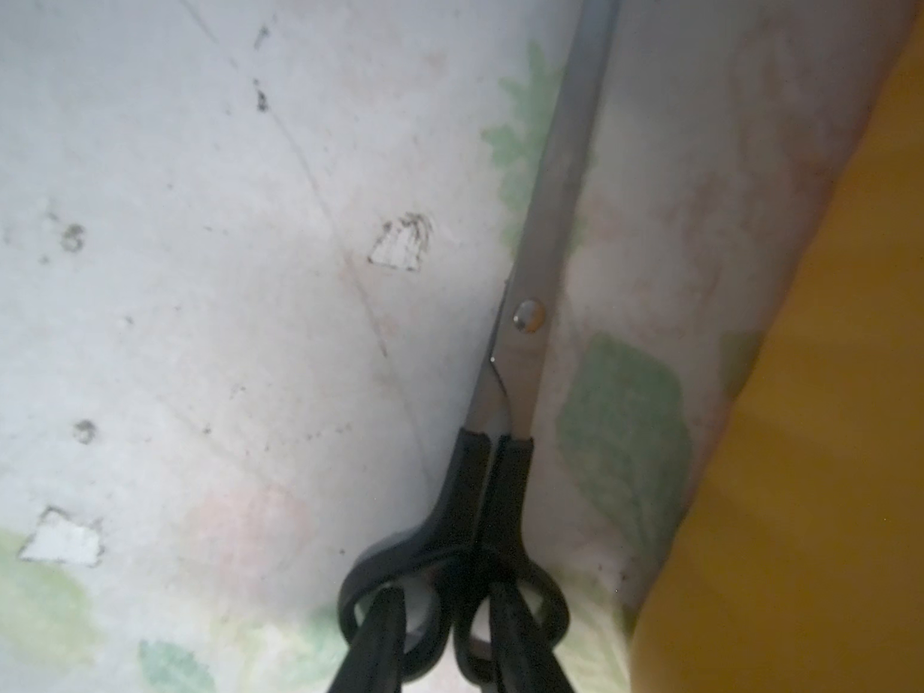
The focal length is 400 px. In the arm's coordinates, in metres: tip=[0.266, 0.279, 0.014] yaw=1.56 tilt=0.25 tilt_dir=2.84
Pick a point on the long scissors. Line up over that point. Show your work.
Long scissors: at (464, 551)
Spot straight below the gripper: (437, 601)
Gap right in the image: about 0.006 m
Gap up in the image: about 0.014 m
Image right, in the arm's axes = (cos(yaw), sin(yaw)) = (cos(1.56), sin(1.56)) = (0.011, 1.000)
Image up, in the arm's axes = (-sin(yaw), cos(yaw)) = (-1.000, 0.011)
Move = gap right * image right + gap up * image up = 0.006 * (0.011, 1.000) + 0.014 * (-1.000, 0.011) = (-0.014, 0.006) m
Target = tip + move = (0.266, 0.279) + (-0.014, 0.006) = (0.252, 0.285) m
Length of the move = sqrt((-0.014)^2 + 0.006^2) = 0.015 m
Already lined up (within 0.02 m)? 0.015 < 0.02, so yes
